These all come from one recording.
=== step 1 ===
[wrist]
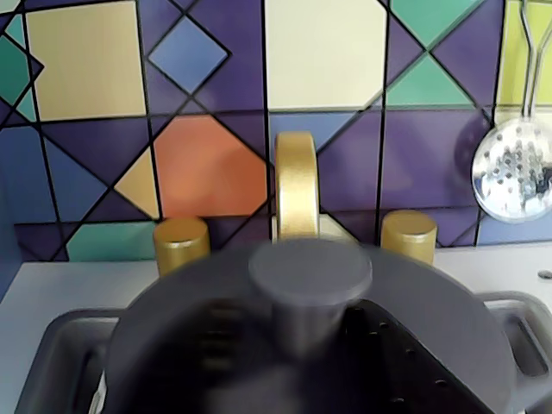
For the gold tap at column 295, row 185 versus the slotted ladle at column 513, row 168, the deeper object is the slotted ladle.
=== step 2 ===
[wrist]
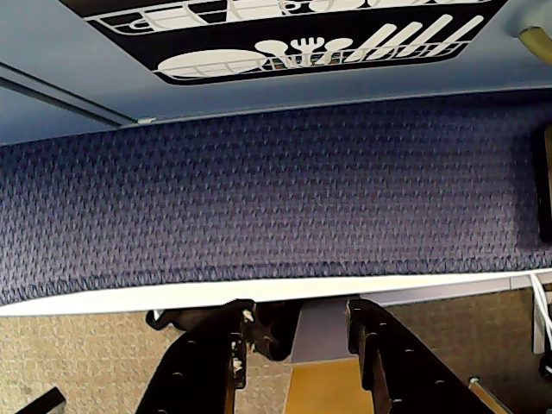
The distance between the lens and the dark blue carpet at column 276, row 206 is 25 cm.
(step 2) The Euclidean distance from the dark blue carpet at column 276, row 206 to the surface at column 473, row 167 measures 9 cm.
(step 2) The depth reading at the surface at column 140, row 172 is 25 cm.
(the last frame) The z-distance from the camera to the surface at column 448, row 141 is 24 cm.
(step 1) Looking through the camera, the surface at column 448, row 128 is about 30 cm away.
